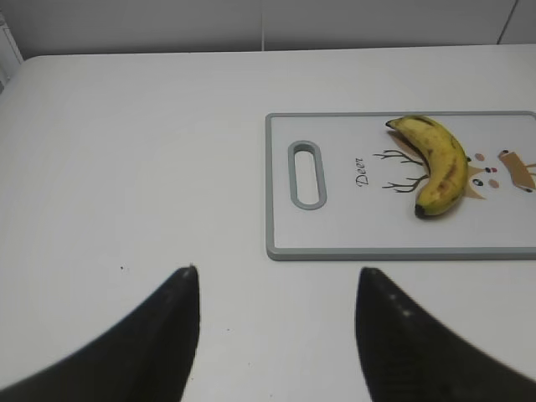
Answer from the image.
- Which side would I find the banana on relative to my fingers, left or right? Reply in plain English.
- To grasp the banana, the jaws have to slide right.
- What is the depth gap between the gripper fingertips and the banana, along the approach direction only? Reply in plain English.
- Measured along the approach axis, the fingertips are short of the banana by 33.0 centimetres.
